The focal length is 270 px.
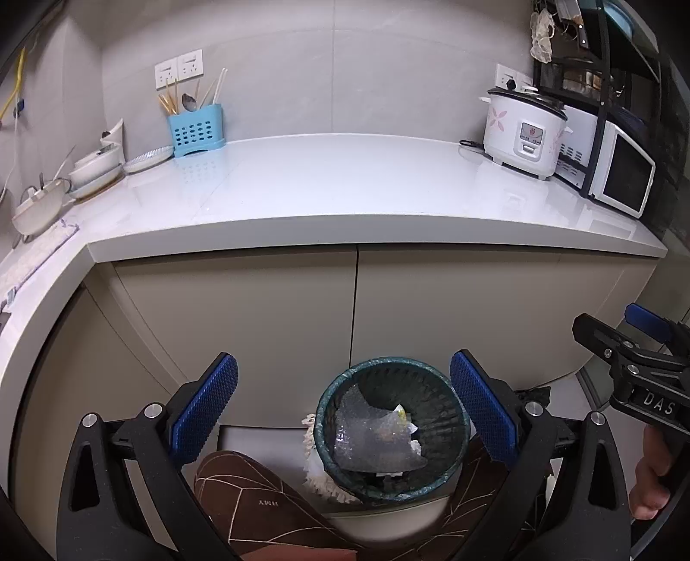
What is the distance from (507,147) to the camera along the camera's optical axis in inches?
19.86

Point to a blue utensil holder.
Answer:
[196,132]

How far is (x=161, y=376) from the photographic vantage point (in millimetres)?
476

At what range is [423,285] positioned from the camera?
15.01 inches

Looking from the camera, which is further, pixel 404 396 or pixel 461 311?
pixel 404 396

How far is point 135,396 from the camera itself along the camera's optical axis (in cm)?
37.1

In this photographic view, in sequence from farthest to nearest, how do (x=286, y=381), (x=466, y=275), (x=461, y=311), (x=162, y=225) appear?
(x=286, y=381)
(x=461, y=311)
(x=466, y=275)
(x=162, y=225)

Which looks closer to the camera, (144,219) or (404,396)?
(144,219)

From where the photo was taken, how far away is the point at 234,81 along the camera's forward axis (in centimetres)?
53.8

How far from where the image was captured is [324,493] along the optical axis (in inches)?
19.08

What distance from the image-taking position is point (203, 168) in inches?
17.74

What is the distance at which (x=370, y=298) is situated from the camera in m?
0.392

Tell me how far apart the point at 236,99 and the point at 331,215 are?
24.20 inches

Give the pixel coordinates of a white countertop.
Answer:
(345, 190)

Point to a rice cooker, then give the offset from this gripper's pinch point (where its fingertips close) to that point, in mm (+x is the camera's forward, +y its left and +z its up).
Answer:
(522,132), offset (317, -431, 397)

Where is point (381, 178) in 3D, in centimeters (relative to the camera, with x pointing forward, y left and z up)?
(37.1, -5.8, 15.6)

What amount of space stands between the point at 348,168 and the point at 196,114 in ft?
1.623

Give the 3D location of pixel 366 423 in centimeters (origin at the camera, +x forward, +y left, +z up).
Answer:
(51.8, -5.3, -30.2)

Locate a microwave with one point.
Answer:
[621,175]

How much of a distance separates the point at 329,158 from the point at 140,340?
521 millimetres

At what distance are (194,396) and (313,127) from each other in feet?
2.525

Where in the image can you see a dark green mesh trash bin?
(390, 425)
